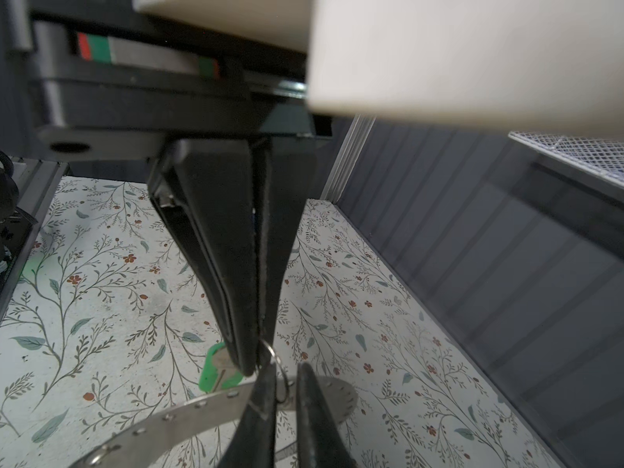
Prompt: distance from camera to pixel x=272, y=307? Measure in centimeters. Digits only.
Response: 9.5

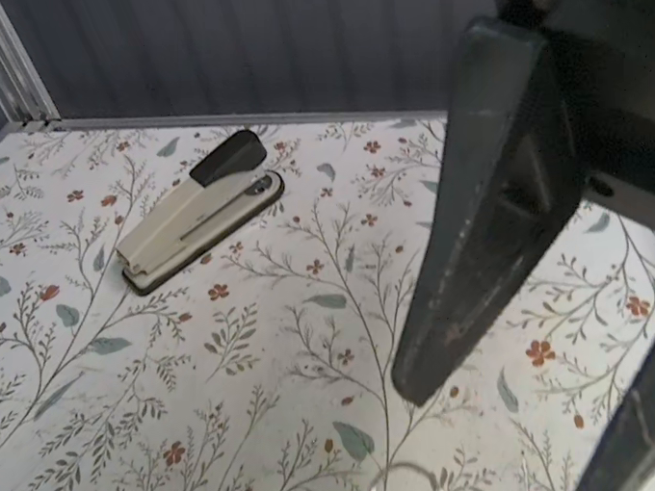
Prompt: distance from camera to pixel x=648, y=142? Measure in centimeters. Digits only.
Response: 15.4

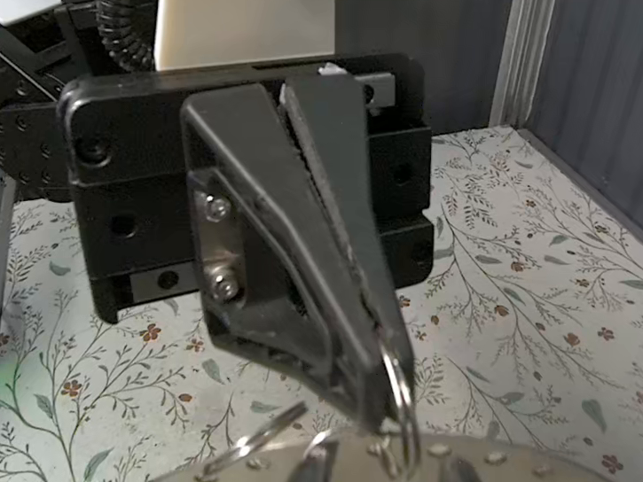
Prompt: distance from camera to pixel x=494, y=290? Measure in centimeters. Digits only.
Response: 65.5

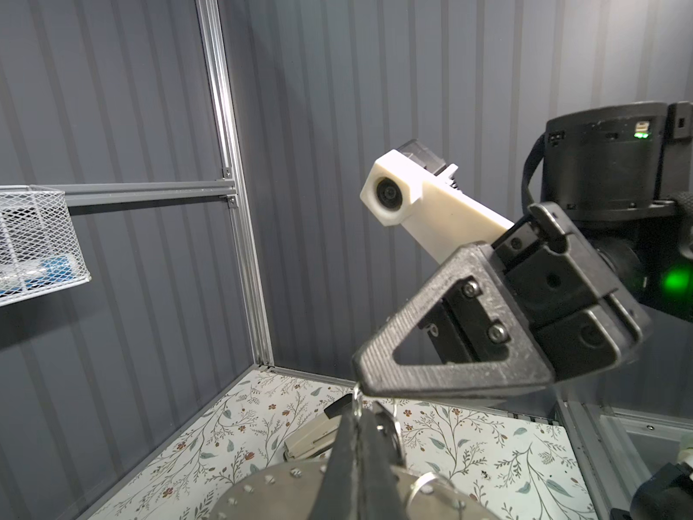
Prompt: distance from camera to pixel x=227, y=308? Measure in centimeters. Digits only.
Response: 75.4

